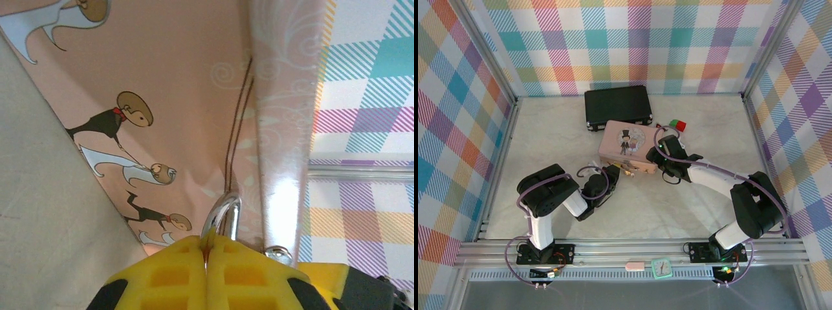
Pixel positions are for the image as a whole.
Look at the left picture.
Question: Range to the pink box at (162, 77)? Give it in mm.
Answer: 74 millimetres

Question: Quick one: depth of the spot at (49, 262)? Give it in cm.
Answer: 8.8 centimetres

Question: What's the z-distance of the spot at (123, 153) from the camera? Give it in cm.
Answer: 9.7 centimetres

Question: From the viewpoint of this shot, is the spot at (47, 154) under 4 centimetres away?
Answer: no

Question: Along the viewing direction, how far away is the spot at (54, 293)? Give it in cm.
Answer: 9.0 centimetres

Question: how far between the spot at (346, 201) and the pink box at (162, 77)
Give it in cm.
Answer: 81.6 centimetres

